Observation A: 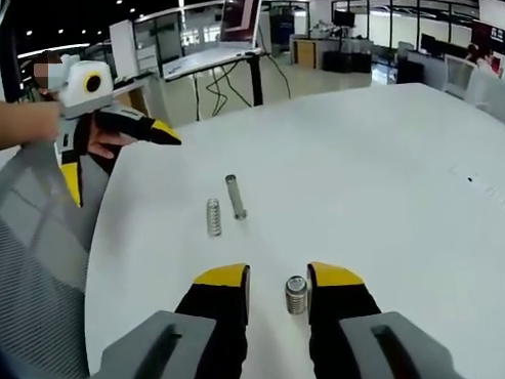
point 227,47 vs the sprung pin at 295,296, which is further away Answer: Of the pair point 227,47 and the sprung pin at 295,296, the one farther out is point 227,47.
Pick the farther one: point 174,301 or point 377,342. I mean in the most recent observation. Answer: Looking at point 174,301 and point 377,342, the one further back is point 174,301.
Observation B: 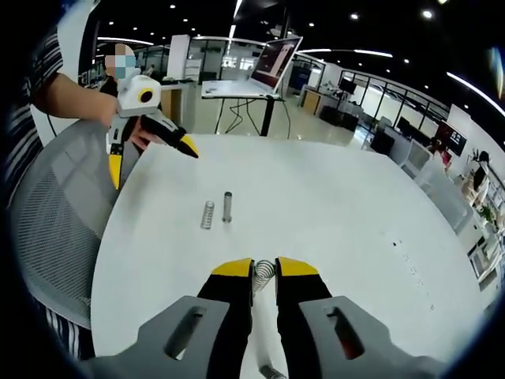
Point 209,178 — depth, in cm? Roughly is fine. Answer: Relative to the camera, point 209,178 sits at a depth of 35cm.
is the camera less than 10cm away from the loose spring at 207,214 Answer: No.
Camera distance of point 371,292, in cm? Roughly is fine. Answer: Point 371,292 appears at a camera distance of 19cm.
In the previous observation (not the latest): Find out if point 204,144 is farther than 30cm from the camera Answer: Yes.
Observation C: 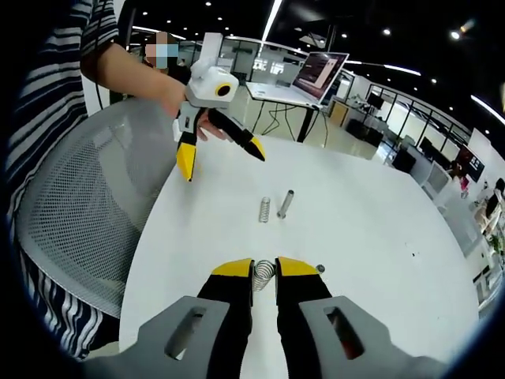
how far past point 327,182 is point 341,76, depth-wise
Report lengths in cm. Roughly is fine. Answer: Point 341,76 sits deeper in the scene than point 327,182, by 391cm.
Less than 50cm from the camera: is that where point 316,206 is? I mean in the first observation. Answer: Yes.
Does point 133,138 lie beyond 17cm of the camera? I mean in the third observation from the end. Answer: Yes.
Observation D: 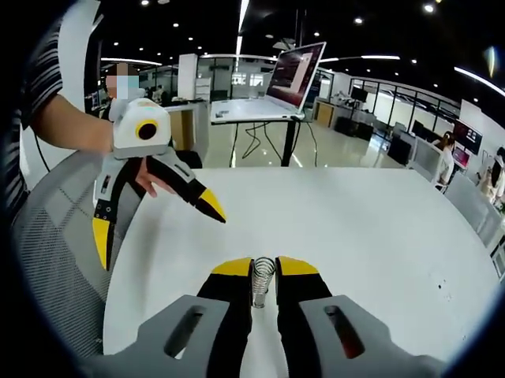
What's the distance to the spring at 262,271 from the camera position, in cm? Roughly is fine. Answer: Looking through the camera, the spring at 262,271 is about 11cm away.
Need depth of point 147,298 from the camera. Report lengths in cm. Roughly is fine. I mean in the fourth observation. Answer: From the lens, point 147,298 is about 15cm away.
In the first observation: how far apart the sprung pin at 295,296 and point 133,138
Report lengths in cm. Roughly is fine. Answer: Straight-line distance, the sprung pin at 295,296 to point 133,138: 28cm.
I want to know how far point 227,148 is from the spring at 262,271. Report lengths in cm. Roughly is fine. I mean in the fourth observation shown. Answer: From point 227,148 to the spring at 262,271 it is 253cm.
